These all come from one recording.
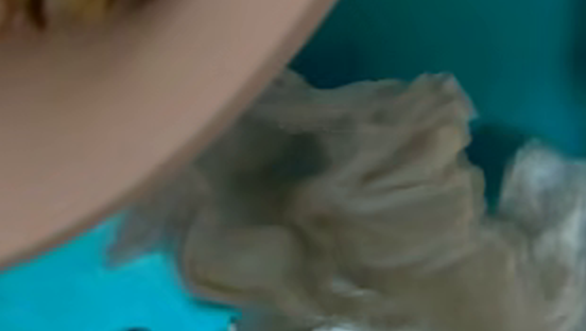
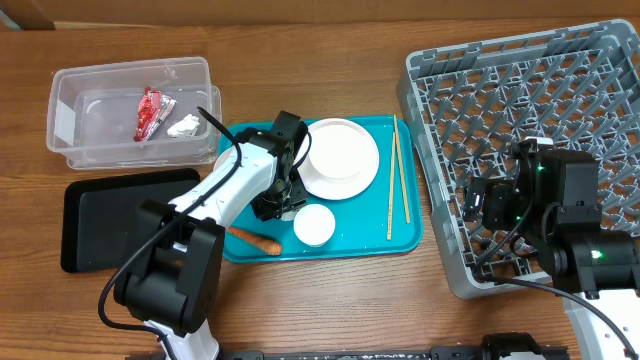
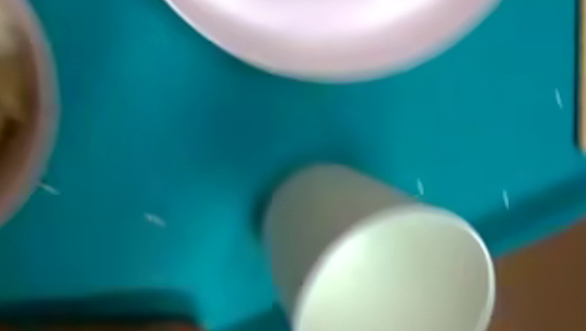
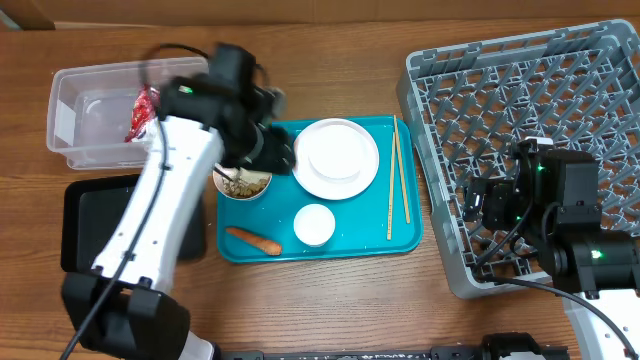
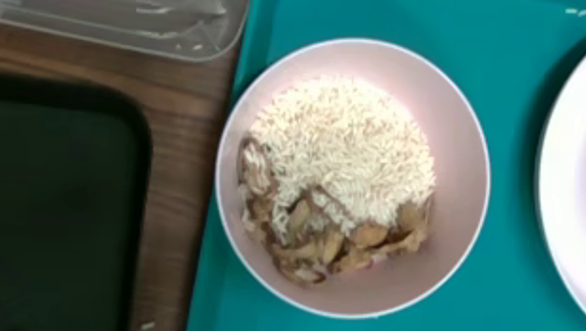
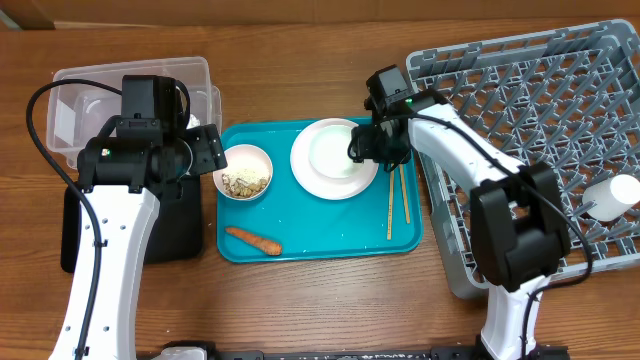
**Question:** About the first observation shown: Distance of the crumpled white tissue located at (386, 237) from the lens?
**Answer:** I'd estimate 0.088 metres.

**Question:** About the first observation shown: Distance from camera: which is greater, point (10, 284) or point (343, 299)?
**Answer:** The more distant is point (10, 284).

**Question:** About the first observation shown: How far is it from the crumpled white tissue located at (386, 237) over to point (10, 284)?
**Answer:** The distance is about 0.071 metres.

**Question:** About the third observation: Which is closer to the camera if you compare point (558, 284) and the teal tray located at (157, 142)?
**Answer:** The teal tray located at (157, 142) is in front.

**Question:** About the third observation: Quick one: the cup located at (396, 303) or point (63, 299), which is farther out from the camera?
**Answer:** The farther one is point (63, 299).

